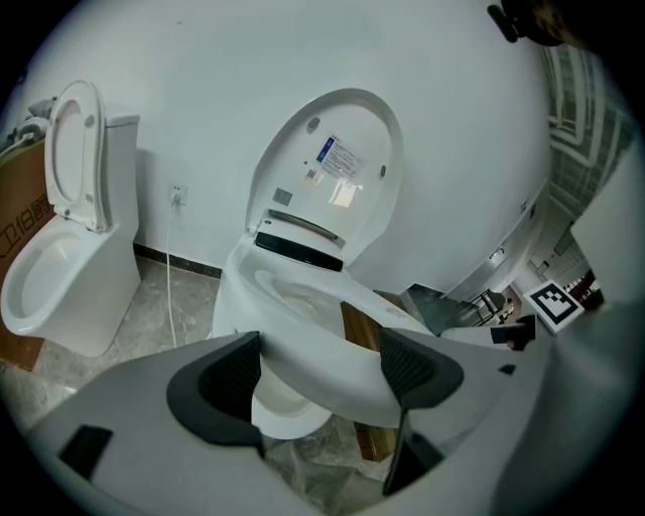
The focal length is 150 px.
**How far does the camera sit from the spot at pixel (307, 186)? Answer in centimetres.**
42.8cm

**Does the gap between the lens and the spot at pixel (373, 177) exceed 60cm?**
no

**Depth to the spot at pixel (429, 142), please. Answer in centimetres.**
45.0cm

